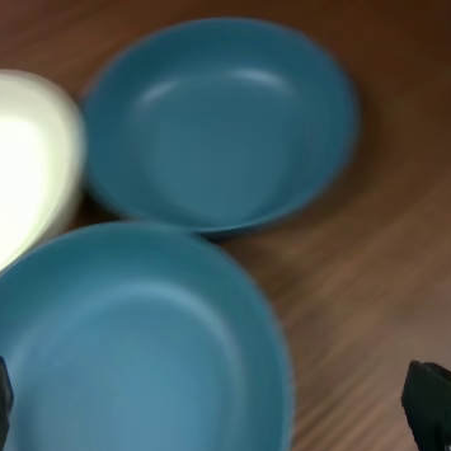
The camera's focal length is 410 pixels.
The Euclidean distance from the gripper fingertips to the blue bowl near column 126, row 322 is 20.1 cm.
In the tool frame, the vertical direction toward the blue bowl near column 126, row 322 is down.
